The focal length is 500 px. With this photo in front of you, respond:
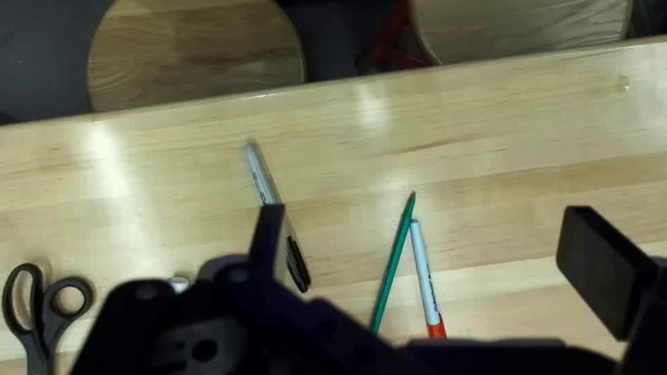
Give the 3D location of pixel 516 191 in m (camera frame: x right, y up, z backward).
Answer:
(0.160, -0.004, -0.439)

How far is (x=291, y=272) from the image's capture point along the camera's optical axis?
0.442 metres

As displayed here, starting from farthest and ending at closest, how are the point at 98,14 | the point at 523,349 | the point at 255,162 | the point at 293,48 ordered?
the point at 98,14 > the point at 293,48 > the point at 255,162 > the point at 523,349

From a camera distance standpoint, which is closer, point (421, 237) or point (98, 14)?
point (421, 237)

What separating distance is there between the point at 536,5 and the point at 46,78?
1140 millimetres

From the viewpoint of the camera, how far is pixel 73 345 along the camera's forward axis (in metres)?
0.456

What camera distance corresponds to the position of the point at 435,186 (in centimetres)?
43.9

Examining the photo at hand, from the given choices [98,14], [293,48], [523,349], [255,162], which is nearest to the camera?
[523,349]

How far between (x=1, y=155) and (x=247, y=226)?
22.5 cm

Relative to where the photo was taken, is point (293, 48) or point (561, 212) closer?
point (561, 212)

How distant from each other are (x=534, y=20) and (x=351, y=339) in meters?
0.806

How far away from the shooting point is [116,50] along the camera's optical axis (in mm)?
815

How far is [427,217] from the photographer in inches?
17.38

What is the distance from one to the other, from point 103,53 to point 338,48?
23.74 inches

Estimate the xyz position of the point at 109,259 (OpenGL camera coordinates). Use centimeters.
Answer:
(-19.8, -6.4, -44.7)

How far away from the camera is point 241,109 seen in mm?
435

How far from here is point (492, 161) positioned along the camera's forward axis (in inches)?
17.21

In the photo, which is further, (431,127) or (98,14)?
(98,14)

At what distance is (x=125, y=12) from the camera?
2.658ft

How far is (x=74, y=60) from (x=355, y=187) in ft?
3.601

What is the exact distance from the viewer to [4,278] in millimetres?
450

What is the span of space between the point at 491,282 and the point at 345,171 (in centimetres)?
16.2

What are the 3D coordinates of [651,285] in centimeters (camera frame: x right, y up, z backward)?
(7.4, -2.3, -11.8)
